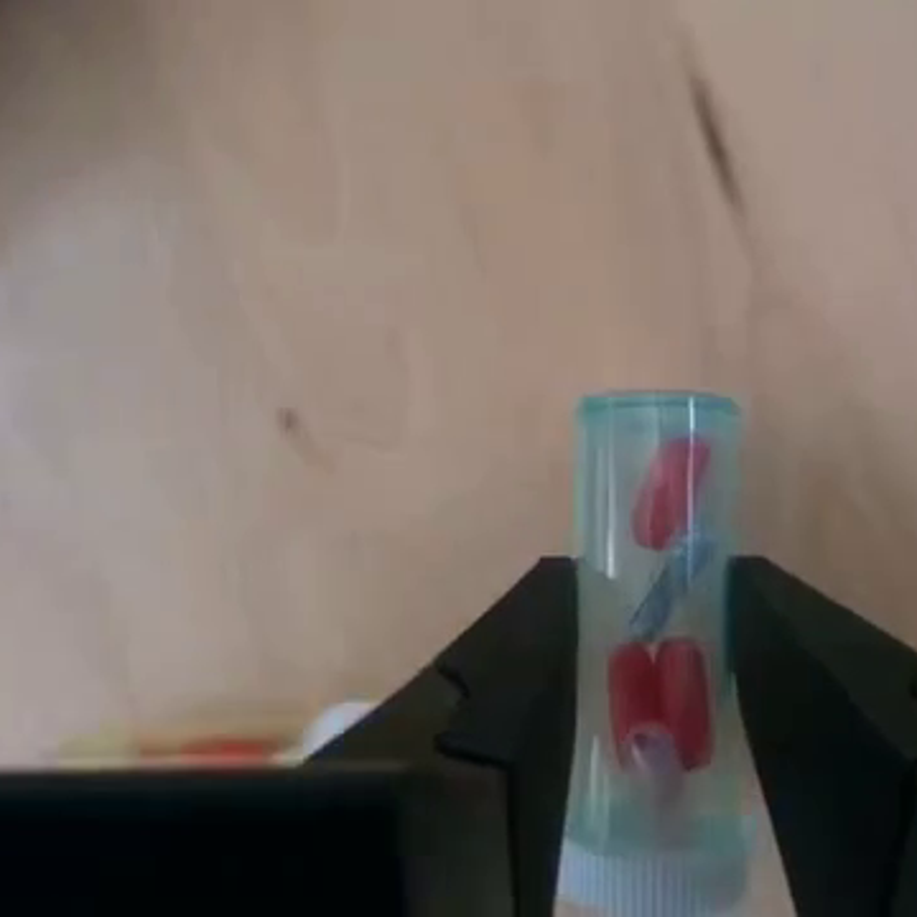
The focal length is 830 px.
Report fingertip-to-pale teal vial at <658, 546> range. 0.4 inches
